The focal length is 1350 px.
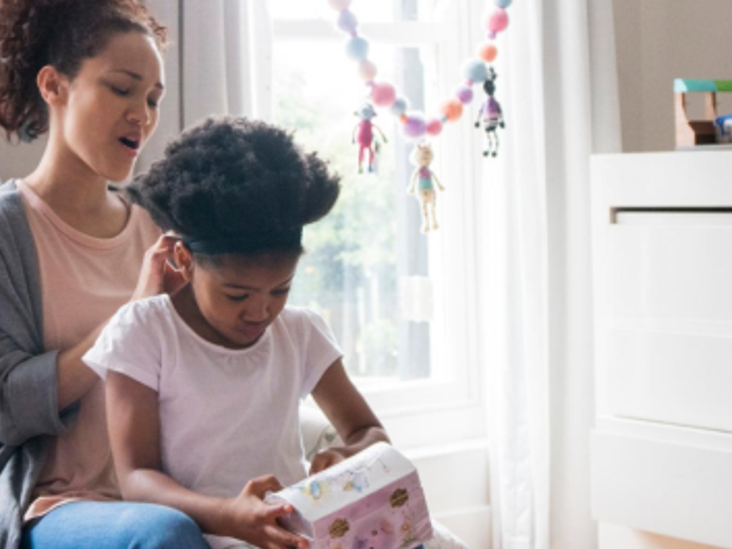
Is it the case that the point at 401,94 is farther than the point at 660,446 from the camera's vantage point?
Yes

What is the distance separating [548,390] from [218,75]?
1.01 m

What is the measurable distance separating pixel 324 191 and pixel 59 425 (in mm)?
438

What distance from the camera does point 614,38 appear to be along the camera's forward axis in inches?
117

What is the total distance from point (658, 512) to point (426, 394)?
2.12 feet

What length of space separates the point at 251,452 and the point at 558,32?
1.53 m

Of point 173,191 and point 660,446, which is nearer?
point 173,191

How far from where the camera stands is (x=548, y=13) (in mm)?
2843

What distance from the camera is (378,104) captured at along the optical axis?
8.45ft

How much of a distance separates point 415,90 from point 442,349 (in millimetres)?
585

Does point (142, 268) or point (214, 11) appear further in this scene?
point (214, 11)

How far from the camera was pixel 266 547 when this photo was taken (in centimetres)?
140

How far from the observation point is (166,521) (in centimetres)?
141

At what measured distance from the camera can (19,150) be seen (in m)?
2.23

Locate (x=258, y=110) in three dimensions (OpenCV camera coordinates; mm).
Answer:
(-204, -309, 2548)

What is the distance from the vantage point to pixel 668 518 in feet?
8.35

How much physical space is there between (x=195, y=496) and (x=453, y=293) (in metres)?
1.64

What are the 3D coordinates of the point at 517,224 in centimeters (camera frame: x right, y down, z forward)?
(31, -10, 285)

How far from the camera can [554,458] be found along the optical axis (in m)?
2.85

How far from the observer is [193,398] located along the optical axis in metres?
1.57

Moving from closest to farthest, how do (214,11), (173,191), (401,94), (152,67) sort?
(173,191) < (152,67) < (214,11) < (401,94)

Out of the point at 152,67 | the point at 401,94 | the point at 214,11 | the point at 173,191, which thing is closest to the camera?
the point at 173,191

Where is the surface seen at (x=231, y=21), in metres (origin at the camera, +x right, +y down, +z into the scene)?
(-0.23, -0.44, 2.33)
